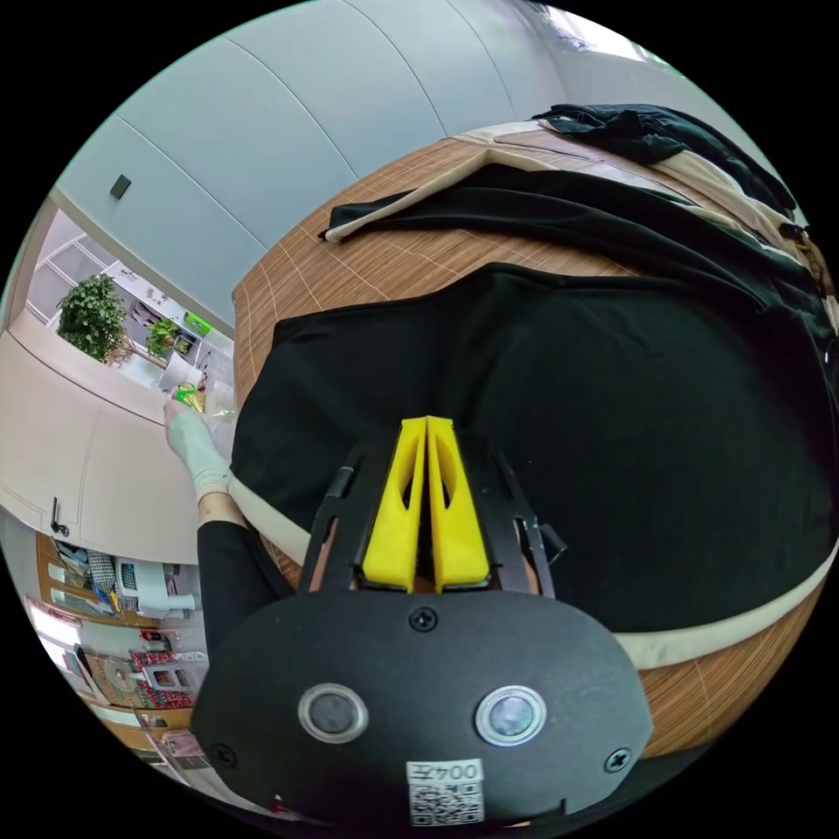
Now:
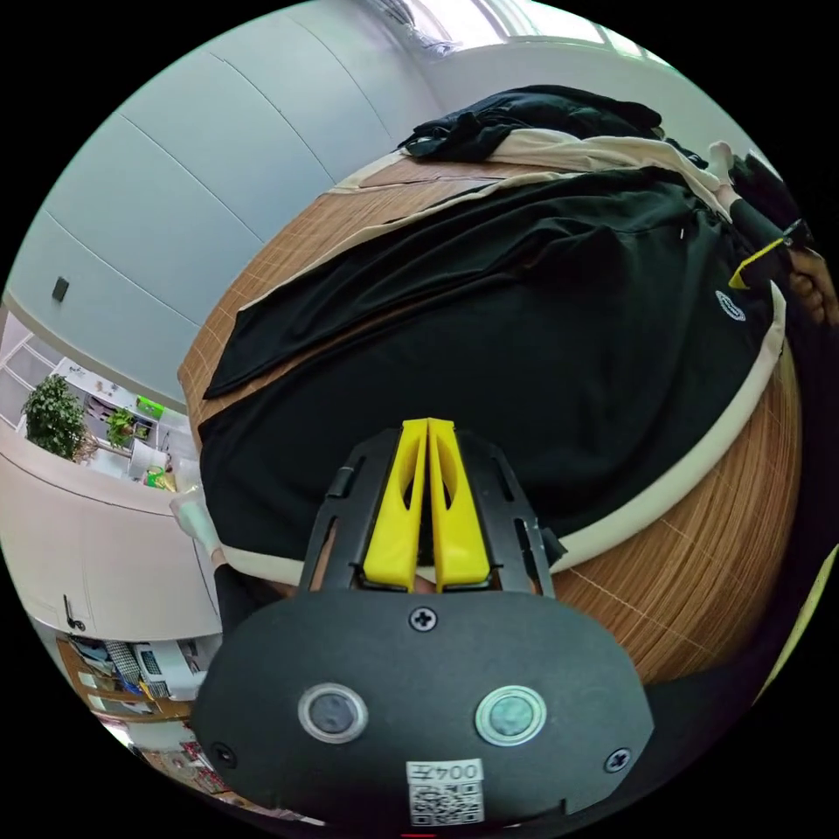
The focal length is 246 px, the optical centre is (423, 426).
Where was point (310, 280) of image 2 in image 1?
[446, 213]
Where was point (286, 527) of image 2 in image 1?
hidden
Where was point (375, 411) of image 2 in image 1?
[575, 434]
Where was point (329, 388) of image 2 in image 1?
[487, 366]
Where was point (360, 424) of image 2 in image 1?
[546, 447]
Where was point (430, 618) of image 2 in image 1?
on the gripper
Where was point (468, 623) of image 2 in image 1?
on the gripper
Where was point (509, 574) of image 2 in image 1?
on the gripper
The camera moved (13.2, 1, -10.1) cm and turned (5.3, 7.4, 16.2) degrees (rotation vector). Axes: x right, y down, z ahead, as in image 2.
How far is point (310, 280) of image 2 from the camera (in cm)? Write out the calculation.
In image 1: (446, 213)
Lens distortion: too large to triangulate
Depth by eye: about 39.6 cm
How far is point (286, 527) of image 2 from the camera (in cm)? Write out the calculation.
In image 1: hidden, so can't triangulate
Depth by eye: about 25.5 cm
